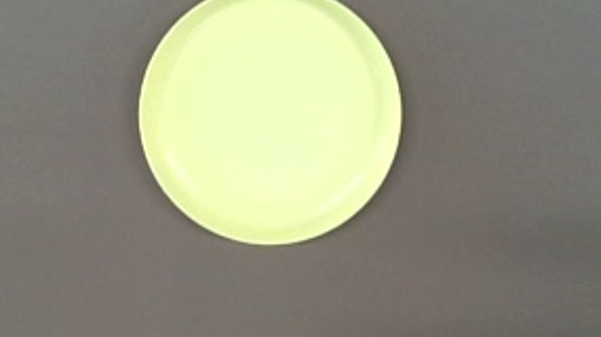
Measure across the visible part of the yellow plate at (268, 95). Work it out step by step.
Real span ≈ 18.4 cm
Opposite edges: (140, 113), (399, 113)
Span in the image = 399 - 140 = 259 px
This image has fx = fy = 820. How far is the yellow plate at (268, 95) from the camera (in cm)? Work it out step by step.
Depth = focal length * real span / span in the image = 820 * 18.4 / 259 = 58.3 cm
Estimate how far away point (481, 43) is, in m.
0.569
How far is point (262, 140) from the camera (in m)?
0.592
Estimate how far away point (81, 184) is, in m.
0.611
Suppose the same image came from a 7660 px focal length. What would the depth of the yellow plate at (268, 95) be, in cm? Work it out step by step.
Depth = focal length * real span / span in the image = 7660 * 18.4 / 259 = 544.2 cm
